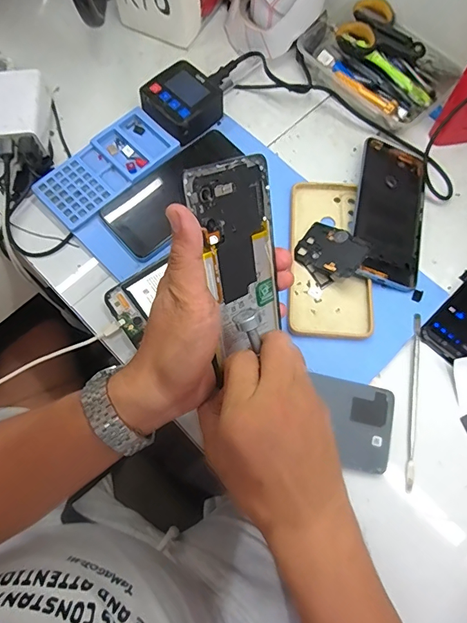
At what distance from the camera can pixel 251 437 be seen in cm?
25.1

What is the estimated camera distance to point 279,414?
0.841 ft

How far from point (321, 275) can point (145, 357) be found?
21.4 cm

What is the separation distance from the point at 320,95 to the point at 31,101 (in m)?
0.324

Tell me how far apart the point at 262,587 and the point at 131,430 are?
305 mm

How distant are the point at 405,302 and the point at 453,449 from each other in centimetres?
14.0

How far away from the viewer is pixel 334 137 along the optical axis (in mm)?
497

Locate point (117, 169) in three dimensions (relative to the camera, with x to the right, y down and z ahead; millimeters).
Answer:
(-125, -152, 457)

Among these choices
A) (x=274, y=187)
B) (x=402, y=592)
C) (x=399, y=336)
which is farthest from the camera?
(x=274, y=187)

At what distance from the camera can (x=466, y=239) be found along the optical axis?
0.455 metres

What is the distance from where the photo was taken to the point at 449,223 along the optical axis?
460mm

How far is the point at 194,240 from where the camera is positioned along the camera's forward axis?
0.862 feet

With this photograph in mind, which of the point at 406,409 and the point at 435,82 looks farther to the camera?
the point at 435,82

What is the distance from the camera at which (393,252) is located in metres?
0.422

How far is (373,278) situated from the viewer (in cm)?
40.9

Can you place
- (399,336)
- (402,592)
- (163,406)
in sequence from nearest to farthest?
(163,406) < (402,592) < (399,336)

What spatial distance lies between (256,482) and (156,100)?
40.0cm

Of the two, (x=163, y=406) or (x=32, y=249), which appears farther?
(x=32, y=249)

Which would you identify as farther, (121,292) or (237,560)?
(237,560)

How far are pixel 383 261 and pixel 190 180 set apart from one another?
229 millimetres

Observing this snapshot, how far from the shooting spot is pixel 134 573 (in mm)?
368

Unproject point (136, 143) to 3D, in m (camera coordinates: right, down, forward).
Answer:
(-0.107, -0.183, 0.471)

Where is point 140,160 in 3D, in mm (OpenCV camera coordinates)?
(-100, -162, 461)
